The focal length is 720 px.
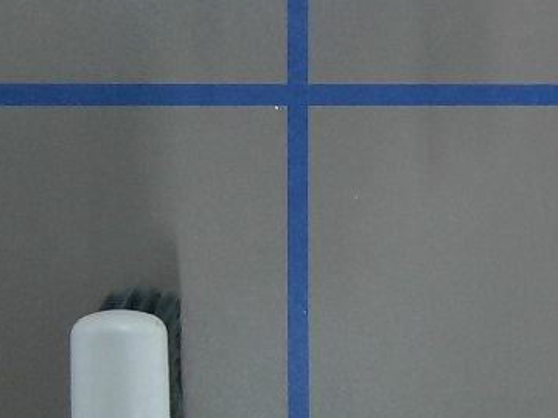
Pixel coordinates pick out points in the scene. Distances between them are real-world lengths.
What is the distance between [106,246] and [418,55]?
17.1cm

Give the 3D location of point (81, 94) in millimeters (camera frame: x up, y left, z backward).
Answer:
(53, 90, -336)

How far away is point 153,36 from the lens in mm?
334

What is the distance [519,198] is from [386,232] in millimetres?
67

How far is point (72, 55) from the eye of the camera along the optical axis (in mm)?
335

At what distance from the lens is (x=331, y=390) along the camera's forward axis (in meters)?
0.343

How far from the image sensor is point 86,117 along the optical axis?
33.6 centimetres

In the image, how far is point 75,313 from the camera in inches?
13.42

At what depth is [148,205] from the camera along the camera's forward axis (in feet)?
1.111

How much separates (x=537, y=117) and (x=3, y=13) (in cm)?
25.1

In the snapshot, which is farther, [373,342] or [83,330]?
[373,342]

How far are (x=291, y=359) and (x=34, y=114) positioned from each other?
0.539 feet

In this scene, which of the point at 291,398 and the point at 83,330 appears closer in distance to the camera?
the point at 83,330

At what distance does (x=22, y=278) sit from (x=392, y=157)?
18.1cm

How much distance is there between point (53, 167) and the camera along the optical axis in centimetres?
33.8

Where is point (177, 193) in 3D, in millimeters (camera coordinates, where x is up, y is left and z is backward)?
(7, 47, -338)

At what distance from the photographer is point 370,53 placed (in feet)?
1.098

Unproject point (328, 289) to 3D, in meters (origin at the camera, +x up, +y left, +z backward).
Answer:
(-0.038, -0.024, -0.340)

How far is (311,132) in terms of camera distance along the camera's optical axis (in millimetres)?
337

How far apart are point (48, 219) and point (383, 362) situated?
17.0 centimetres
